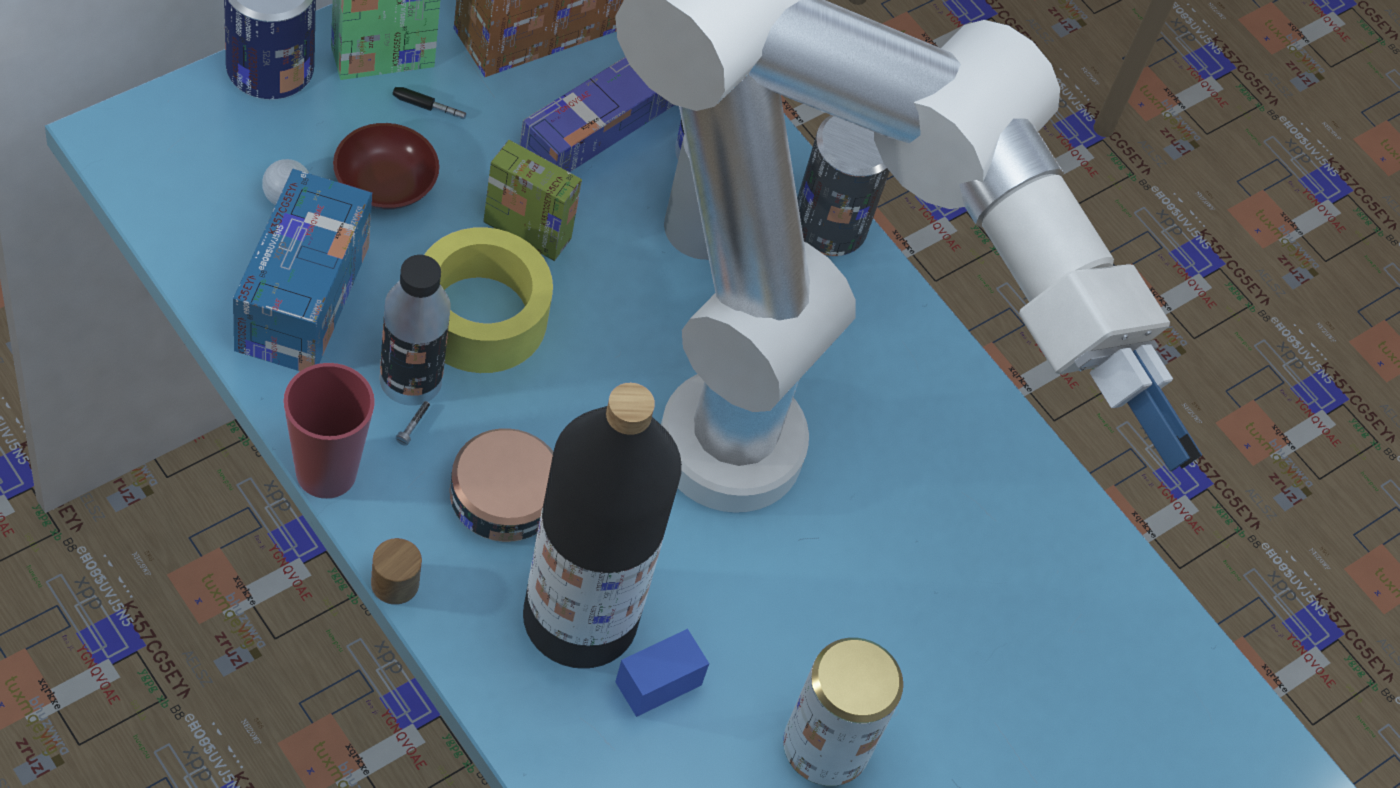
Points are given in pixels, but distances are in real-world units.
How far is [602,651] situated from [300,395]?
294 mm

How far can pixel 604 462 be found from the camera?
161.9 cm

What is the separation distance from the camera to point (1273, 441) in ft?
10.03

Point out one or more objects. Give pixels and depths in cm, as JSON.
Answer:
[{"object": "can", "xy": [842, 711], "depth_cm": 171.3}]

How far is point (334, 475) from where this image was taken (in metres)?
1.84

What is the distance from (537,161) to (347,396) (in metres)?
0.27

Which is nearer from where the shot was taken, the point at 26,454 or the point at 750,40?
the point at 750,40

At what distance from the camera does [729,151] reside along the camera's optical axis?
1.64 m

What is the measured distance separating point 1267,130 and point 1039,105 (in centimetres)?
176.0

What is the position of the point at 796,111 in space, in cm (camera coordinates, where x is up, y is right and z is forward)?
(37.1, 12.7, 322.0)

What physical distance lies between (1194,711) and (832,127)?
0.54 meters

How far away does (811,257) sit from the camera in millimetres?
1782

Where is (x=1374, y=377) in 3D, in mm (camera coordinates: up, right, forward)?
(21, 860, 3132)

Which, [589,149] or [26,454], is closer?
[589,149]

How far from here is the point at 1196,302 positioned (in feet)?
10.34

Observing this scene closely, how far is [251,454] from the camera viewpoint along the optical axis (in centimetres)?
283.4

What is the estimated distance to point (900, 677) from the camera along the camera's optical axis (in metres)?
1.73

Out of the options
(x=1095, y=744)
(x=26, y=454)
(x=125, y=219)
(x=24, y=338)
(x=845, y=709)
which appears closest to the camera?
(x=845, y=709)
